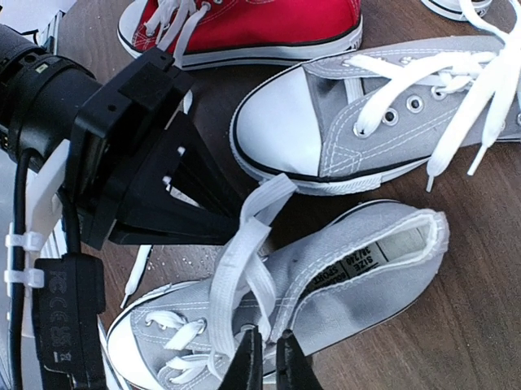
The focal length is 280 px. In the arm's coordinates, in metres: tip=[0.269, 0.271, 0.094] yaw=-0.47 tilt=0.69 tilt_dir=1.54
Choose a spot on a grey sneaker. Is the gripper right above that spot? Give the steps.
Grey sneaker: at (331, 284)
Where the gripper would land: (286, 324)
Offset right in the picture: about 0.019 m
Offset up in the picture: about 0.016 m
Picture right, in the arm's axes = (cos(yaw), sin(yaw)) = (cos(-0.47), sin(-0.47)) = (0.892, -0.453)
Picture up, in the arm's axes = (-sin(yaw), cos(yaw)) = (0.453, 0.892)
Move = offset right * picture right + offset up * picture up = 0.019 * (0.892, -0.453) + 0.016 * (0.453, 0.892) = (0.024, 0.006) m
New position = tip + move = (0.269, 0.271) + (0.024, 0.006) = (0.293, 0.277) m
Length of the move = sqrt(0.024^2 + 0.006^2) = 0.025 m
Lined up (within 0.02 m)? 0.025 >= 0.02, so no
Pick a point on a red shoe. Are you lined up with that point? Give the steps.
Red shoe: at (214, 32)
Where the gripper would land: (286, 324)
Offset right in the picture: about -0.054 m
Offset up in the picture: about 0.195 m
Picture right, in the arm's axes = (cos(yaw), sin(yaw)) = (cos(-0.47), sin(-0.47)) = (0.892, -0.453)
Picture up, in the arm's axes = (-sin(yaw), cos(yaw)) = (0.453, 0.892)
Move = offset right * picture right + offset up * picture up = -0.054 * (0.892, -0.453) + 0.195 * (0.453, 0.892) = (0.040, 0.198) m
New position = tip + move = (0.269, 0.271) + (0.040, 0.198) = (0.309, 0.469) m
Length of the move = sqrt(0.040^2 + 0.198^2) = 0.202 m
Lined up (within 0.02 m)? 0.202 >= 0.02, so no
